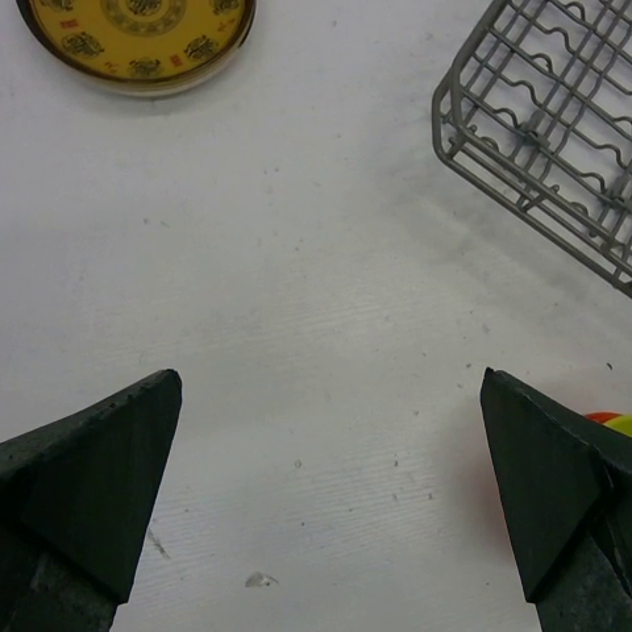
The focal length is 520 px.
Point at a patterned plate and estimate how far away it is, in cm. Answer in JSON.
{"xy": [140, 46], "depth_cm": 33.9}
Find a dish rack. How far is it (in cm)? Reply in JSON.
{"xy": [607, 121], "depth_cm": 39.9}
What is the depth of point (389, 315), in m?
0.36
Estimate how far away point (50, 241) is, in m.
0.33
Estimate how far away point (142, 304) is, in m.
0.33
